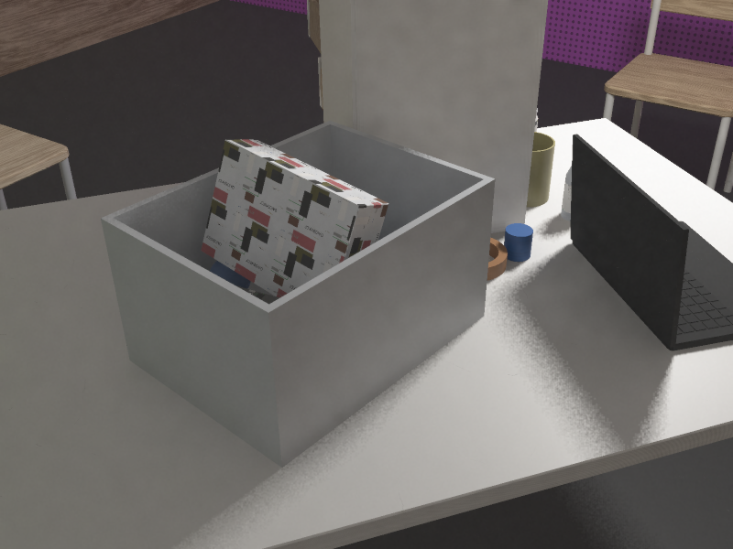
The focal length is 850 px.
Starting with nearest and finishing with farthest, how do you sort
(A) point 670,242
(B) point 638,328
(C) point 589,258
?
(A) point 670,242, (B) point 638,328, (C) point 589,258

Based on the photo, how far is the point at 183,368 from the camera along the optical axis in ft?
3.442

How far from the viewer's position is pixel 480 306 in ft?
3.977

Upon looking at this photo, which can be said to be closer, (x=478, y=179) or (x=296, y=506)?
(x=296, y=506)

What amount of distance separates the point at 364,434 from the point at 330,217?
0.265 m

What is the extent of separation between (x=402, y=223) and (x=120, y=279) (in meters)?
0.414

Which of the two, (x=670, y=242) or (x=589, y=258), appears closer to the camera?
(x=670, y=242)

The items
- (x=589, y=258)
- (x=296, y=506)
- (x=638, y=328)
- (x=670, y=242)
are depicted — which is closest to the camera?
(x=296, y=506)

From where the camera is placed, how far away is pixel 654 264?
113.7 centimetres

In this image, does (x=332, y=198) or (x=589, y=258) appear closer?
(x=332, y=198)

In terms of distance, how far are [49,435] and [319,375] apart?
13.56 inches

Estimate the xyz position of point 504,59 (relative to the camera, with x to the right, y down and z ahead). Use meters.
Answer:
(0.205, -0.320, 1.267)

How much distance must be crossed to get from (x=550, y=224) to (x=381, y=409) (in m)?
0.549

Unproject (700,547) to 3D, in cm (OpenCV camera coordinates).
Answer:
(71.4, 58.5, 182.0)

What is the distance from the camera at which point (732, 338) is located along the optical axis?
3.844 ft

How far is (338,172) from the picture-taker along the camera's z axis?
1.301 meters

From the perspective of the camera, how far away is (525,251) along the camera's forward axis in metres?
1.344

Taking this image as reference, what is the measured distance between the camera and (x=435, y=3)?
119.5 cm

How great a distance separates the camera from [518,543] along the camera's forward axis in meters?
1.835

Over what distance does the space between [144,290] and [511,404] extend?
18.74 inches

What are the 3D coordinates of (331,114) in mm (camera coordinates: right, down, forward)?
(-59, -267, 1423)

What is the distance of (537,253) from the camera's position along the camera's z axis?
1373 mm

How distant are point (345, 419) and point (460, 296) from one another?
0.784 ft
